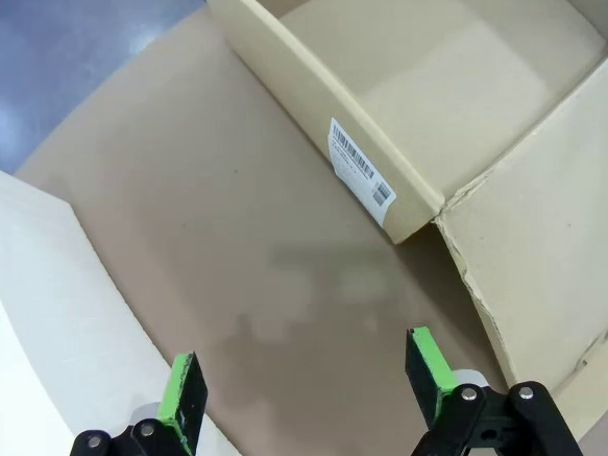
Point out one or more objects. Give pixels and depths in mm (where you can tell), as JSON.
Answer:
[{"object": "white block", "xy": [25, 315], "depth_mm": 147}, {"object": "barcode label", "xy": [361, 173]}]

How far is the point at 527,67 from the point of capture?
10.66 inches

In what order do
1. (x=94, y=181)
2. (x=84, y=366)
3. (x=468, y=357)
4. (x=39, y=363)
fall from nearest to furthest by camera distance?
(x=39, y=363)
(x=84, y=366)
(x=468, y=357)
(x=94, y=181)

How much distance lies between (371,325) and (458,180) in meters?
0.12

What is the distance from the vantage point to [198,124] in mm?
289

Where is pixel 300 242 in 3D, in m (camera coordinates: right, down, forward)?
(-0.002, 0.010, 0.269)

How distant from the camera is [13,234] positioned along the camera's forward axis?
177 mm

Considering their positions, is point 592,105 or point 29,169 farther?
point 29,169

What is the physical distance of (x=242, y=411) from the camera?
0.26 m

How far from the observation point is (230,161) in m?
0.28

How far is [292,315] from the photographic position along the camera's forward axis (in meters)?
0.26

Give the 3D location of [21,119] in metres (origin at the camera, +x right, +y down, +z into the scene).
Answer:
(-1.399, -0.538, 1.455)

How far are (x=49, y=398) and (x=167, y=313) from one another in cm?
14.6

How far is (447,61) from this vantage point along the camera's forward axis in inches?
10.90

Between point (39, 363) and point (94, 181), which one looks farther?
point (94, 181)

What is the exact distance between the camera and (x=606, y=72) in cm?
26.1

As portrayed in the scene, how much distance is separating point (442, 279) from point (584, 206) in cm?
14.3

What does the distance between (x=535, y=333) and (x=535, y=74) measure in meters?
0.22
